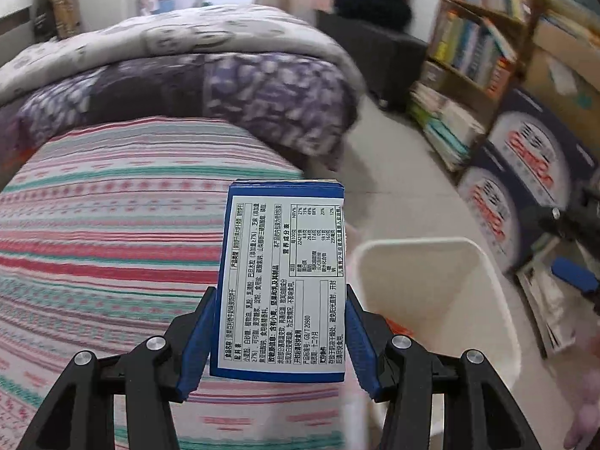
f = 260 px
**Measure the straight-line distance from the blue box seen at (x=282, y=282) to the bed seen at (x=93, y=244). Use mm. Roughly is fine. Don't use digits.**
Two hundred sixty-four millimetres.

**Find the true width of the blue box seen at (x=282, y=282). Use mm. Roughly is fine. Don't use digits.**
Fifty-five millimetres.

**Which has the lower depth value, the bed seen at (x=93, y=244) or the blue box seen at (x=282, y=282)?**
The blue box.

